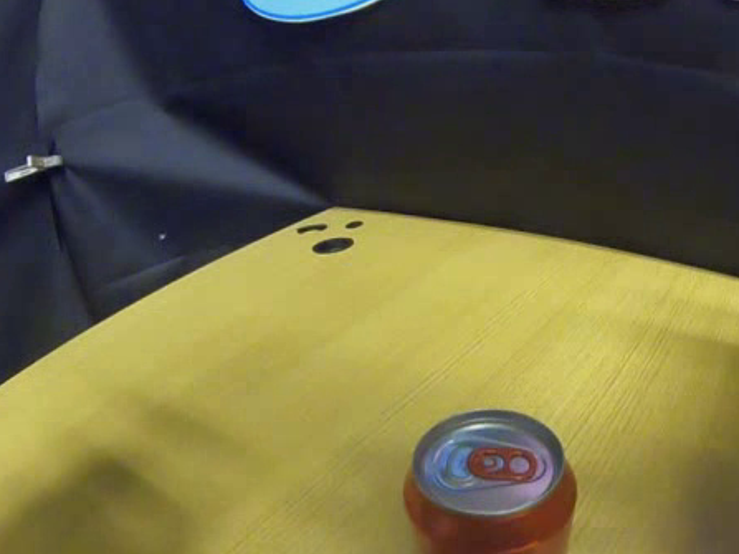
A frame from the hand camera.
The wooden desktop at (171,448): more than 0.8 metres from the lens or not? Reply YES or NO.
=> NO
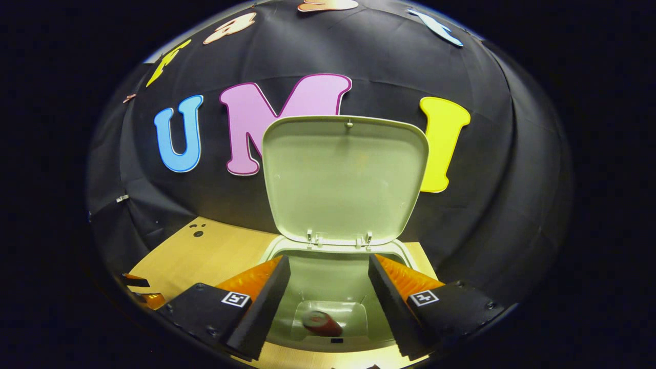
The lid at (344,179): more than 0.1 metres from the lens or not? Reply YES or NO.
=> YES
